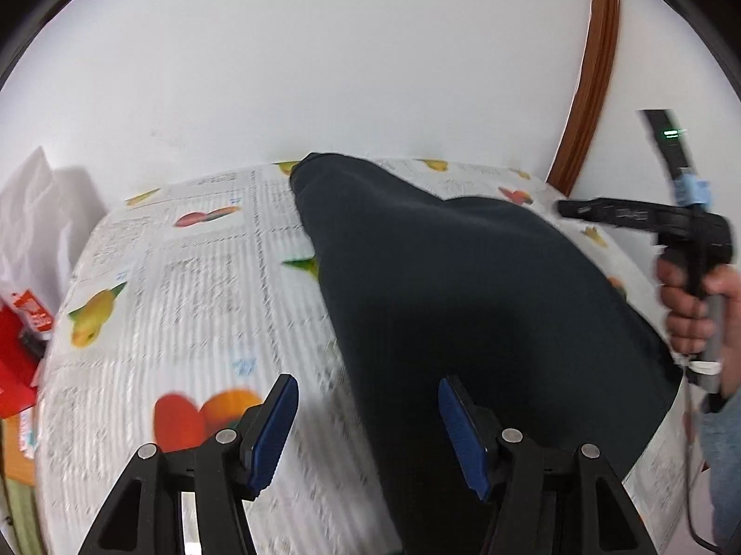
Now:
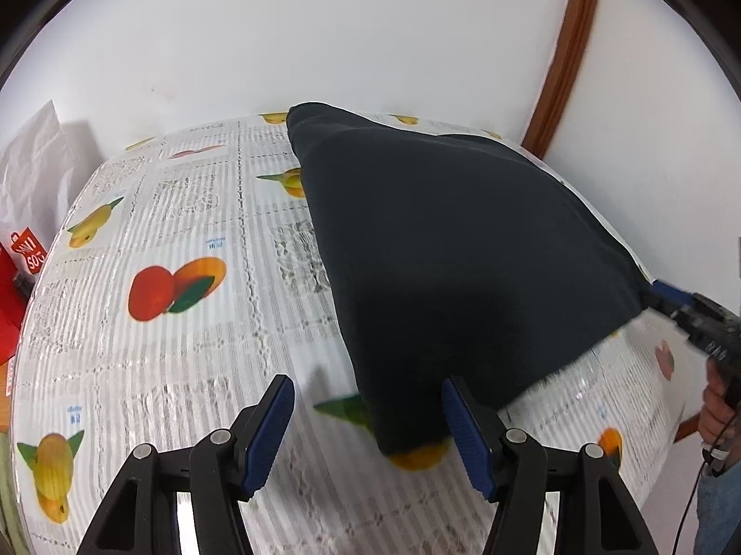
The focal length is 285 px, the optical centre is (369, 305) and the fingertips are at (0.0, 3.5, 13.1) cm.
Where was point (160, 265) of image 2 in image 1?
[182, 394]
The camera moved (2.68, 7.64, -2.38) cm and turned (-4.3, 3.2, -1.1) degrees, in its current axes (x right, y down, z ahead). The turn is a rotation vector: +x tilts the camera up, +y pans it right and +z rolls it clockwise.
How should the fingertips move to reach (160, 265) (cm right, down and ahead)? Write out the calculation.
Match in image 1: (182, 394)
Lens distortion: too large to triangulate
Depth ~ 17.7 cm
Right of the camera ~ -16.3 cm
Down from the camera ~ -3.1 cm
Offset = (right, down, depth) - fingertips = (-16.3, -3.1, 17.7) - (0.0, 3.5, 13.1) = (-16.3, -6.6, 4.6) cm
Would the fingertips close on that exact spot? no
